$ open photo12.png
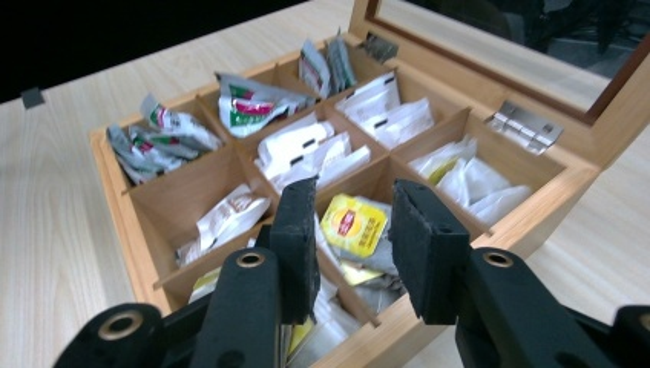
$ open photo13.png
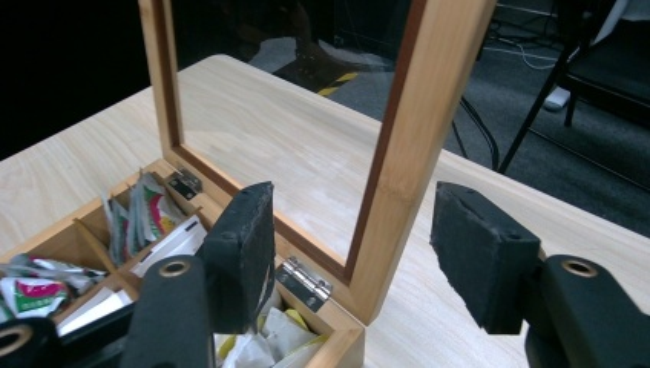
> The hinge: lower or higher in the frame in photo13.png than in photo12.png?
lower
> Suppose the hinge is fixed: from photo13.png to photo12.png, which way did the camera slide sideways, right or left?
left
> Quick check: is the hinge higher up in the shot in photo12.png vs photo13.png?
yes
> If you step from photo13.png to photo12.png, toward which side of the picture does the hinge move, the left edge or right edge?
right edge
